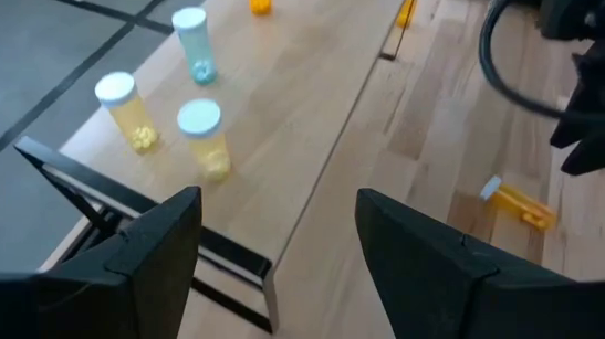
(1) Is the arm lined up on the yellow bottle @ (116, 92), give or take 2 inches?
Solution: No.
